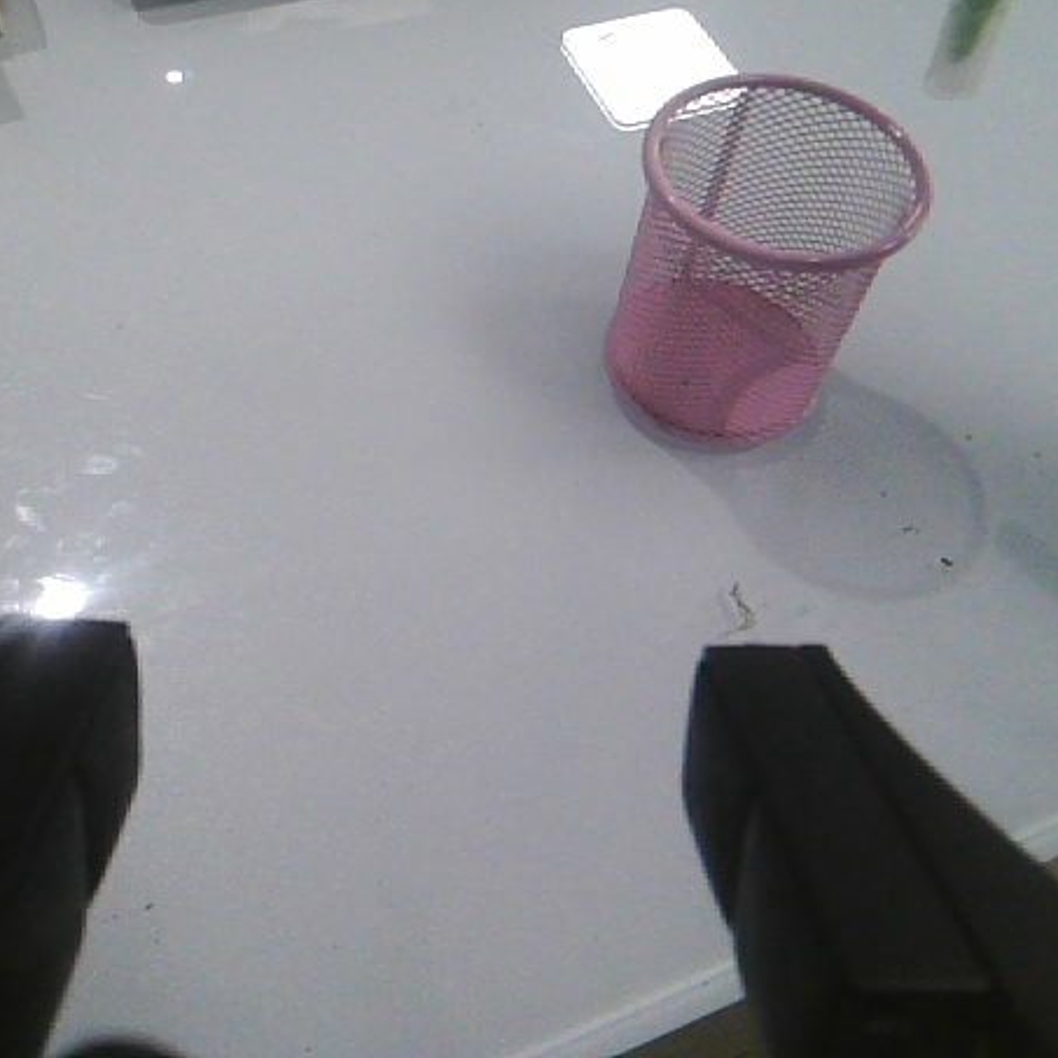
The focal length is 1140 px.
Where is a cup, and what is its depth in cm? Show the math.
Location: (785, 188)
Edges: (644, 411), (835, 90)
Size in pixels = √((835 - 644)² + (411 - 90)²) = 374 px
Physical size ≈ 12.3 cm
Depth = focal length × physical size / size in pixels = 1140 × 12.3 / 374 = 37.5 cm
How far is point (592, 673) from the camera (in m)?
0.36
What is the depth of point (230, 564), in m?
0.38
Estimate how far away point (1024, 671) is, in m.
0.36
